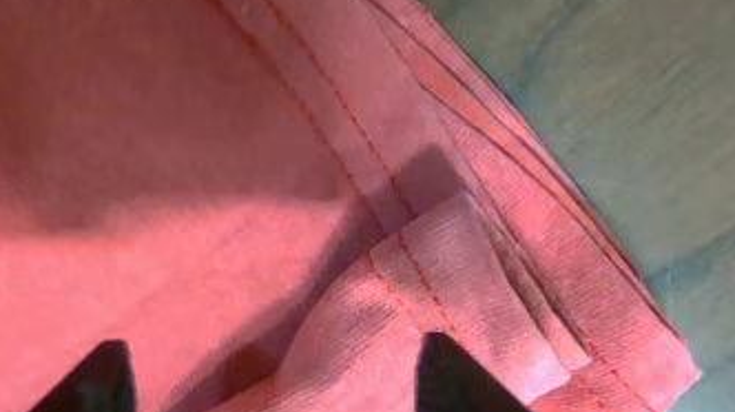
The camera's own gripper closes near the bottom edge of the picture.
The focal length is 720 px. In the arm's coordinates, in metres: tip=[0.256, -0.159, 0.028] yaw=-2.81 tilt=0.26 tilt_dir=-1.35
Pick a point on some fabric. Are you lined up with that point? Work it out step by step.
Fabric: at (111, 120)
Where the gripper would land: (264, 293)
Gap right in the image ≈ -0.025 m
Gap up in the image ≈ 0.031 m
Image right, in the arm's axes = (cos(yaw), sin(yaw)) = (cos(-2.81), sin(-2.81)) = (-0.946, -0.326)
Image up, in the arm's axes = (-sin(yaw), cos(yaw)) = (0.326, -0.946)
Move = gap right × image right + gap up × image up = -0.025 × (-0.946, -0.326) + 0.031 × (0.326, -0.946) = (0.034, -0.021) m
Target = tip + move = (0.256, -0.159) + (0.034, -0.021) = (0.290, -0.180) m
Distance to move = √(0.034² + (-0.021)²) = 0.040 m
Lined up (within 0.02 m)? 0.040 ≥ 0.02, so no
